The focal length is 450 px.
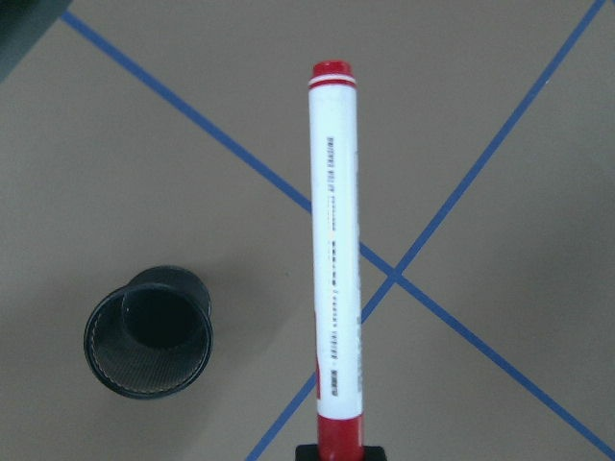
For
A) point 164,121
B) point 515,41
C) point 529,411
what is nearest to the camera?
point 164,121

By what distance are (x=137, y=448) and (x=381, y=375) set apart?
0.264 meters

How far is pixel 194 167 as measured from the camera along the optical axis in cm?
44.7

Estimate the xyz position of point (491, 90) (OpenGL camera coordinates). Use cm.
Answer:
(20.2, 15.6, -49.0)

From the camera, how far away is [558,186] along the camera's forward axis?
51.1 cm

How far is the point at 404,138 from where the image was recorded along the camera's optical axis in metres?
0.479

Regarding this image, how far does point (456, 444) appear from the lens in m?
0.513

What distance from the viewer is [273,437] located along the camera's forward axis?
45.9cm

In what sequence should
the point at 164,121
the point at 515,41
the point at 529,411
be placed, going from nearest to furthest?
the point at 164,121, the point at 515,41, the point at 529,411

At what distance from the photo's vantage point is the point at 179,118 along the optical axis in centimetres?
44.1

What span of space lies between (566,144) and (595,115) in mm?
49

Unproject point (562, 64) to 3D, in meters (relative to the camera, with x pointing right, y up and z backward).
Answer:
(0.287, 0.189, -0.499)

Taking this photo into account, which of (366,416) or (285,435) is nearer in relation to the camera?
(285,435)

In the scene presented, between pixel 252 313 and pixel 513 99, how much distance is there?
36.8 cm

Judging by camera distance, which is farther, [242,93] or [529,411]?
[529,411]

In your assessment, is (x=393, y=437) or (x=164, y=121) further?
(x=393, y=437)

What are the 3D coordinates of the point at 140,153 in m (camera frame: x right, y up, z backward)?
(-0.164, 0.078, -0.438)

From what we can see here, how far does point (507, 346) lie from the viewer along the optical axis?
1.691 feet

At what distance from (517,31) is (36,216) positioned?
536 millimetres

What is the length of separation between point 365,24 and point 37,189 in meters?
0.366

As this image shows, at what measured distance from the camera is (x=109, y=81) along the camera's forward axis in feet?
1.406

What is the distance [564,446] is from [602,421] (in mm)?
58

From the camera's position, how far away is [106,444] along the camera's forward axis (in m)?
0.446
